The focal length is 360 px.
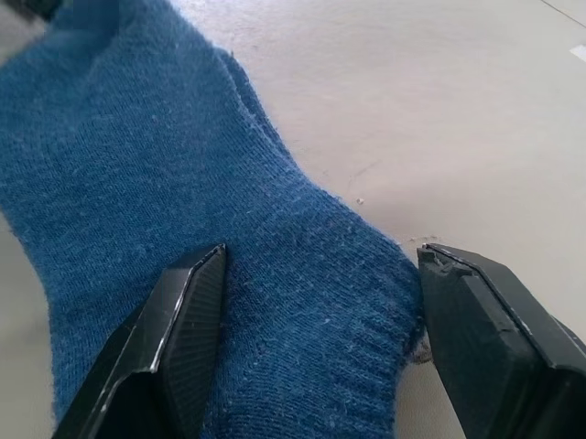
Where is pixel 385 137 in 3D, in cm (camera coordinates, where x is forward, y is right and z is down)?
(14.8, 4.0, -3.4)

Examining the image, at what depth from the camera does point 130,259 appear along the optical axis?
9.8 centimetres

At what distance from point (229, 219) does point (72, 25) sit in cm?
9.0

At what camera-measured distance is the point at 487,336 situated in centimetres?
6.4

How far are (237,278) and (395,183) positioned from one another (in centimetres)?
7.2

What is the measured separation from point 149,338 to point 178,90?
0.272ft

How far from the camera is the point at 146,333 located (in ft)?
0.210

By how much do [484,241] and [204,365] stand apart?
0.100 metres

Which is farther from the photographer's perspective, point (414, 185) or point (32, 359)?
point (414, 185)

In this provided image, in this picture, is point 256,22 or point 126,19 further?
point 256,22

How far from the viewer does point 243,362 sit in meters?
0.086

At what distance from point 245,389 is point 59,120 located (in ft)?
0.318

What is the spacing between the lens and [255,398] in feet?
0.265

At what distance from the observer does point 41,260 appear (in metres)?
0.096

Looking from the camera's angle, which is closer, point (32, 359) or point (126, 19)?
point (32, 359)

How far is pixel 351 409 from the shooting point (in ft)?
0.256

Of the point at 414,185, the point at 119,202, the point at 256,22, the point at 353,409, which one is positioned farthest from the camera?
the point at 256,22

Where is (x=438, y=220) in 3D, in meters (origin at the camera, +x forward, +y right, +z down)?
(0.126, 0.052, 0.001)

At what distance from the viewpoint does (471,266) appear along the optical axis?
7.7 centimetres

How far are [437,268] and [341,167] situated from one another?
6.1 centimetres

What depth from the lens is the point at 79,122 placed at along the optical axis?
0.363ft

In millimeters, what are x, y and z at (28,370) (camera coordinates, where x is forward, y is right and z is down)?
(89, -64, 38)

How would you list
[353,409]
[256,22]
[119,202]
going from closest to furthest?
[353,409] → [119,202] → [256,22]
